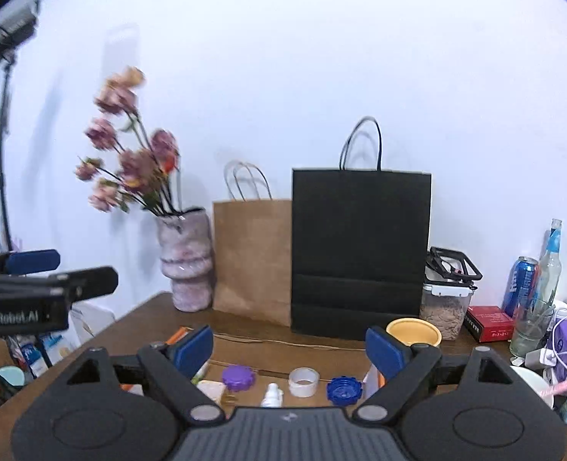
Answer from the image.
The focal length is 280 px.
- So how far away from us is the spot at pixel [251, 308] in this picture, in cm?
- 62.4 centimeters
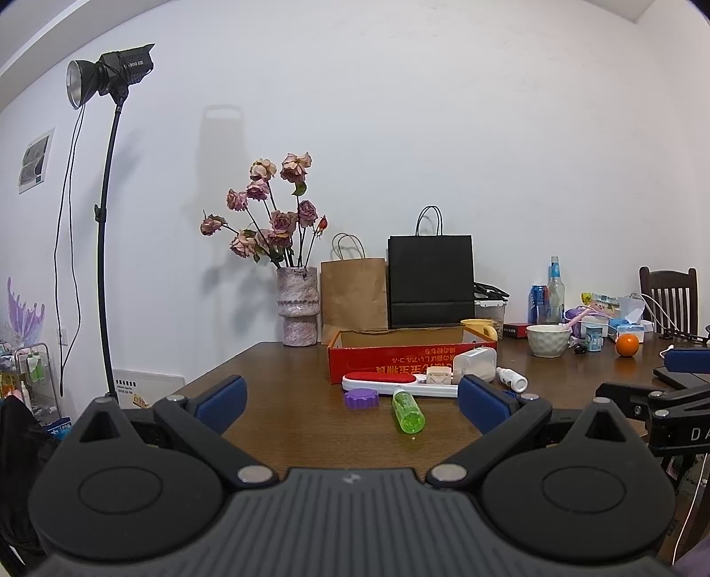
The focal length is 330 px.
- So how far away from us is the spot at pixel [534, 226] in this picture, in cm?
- 104.2 centimeters
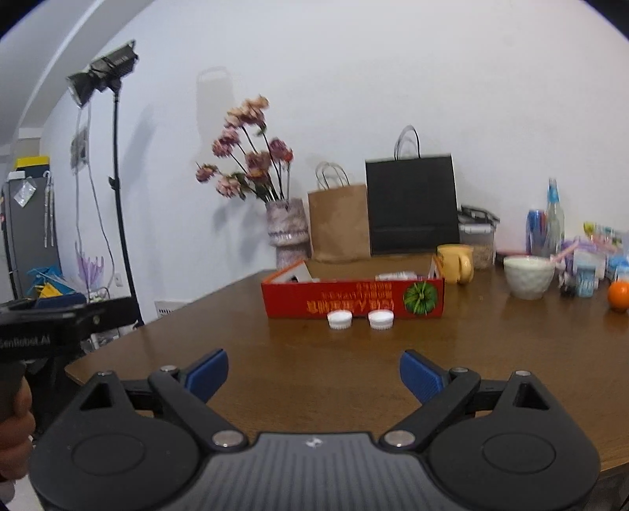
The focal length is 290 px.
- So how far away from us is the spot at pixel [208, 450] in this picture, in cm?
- 5.3 centimeters
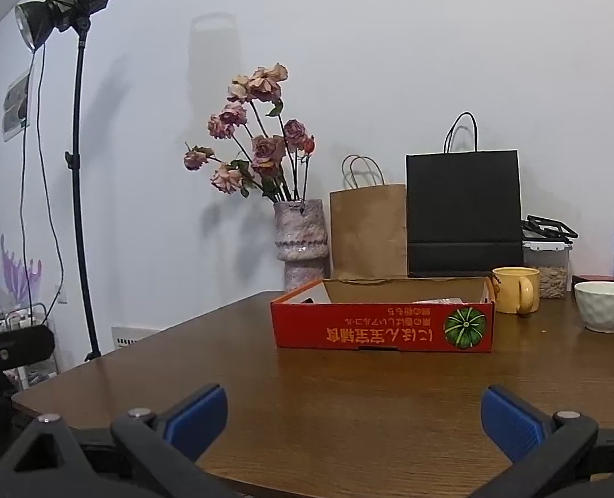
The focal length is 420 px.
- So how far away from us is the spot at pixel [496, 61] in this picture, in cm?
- 89.5 centimeters
